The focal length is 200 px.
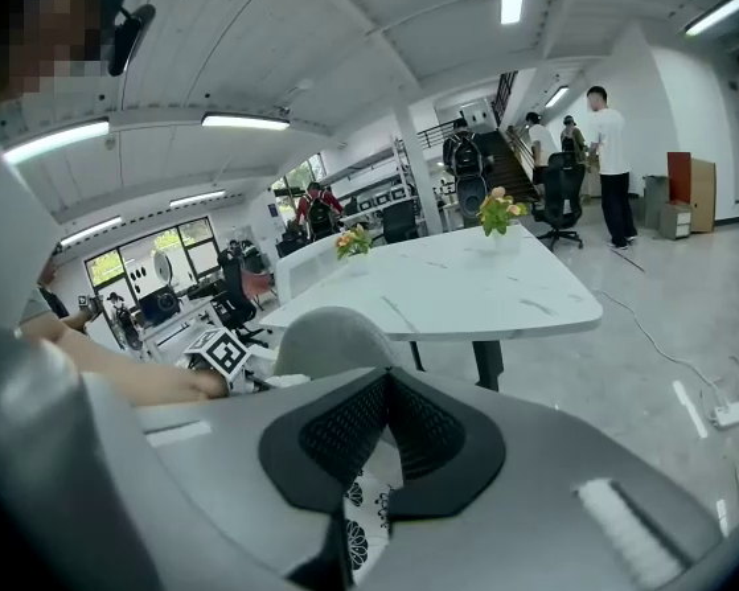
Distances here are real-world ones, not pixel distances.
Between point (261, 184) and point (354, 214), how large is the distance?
3309 millimetres

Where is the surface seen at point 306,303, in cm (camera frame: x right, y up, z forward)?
(-17.7, -2.4, 55.4)

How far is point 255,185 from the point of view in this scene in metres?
4.638

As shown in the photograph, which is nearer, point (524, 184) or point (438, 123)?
point (524, 184)

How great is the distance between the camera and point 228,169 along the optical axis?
3.280m

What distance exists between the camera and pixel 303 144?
3447 mm

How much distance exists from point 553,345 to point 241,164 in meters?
5.375

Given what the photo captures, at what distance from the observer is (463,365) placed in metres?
1.050

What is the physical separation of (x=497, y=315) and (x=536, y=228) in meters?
3.307

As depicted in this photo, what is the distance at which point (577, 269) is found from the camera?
1245 millimetres

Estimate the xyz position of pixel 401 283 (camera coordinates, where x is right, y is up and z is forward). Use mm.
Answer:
(73, 27, 454)

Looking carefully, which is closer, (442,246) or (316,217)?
(442,246)

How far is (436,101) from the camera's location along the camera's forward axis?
17.098ft

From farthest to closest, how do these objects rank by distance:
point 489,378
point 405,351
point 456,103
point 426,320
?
point 456,103 → point 405,351 → point 489,378 → point 426,320

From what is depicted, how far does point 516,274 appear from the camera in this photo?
0.300 m

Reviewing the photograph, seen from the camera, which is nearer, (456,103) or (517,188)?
(517,188)

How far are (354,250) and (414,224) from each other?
182.9 cm

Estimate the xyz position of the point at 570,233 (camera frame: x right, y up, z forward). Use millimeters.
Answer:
(2444, 689, 1662)

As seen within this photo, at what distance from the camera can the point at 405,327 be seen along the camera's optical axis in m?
0.293

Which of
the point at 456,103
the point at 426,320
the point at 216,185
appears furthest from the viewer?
the point at 456,103

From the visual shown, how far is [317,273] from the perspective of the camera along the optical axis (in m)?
0.686

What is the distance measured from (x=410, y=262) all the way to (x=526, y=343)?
95.3cm

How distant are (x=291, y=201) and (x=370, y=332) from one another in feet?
21.827
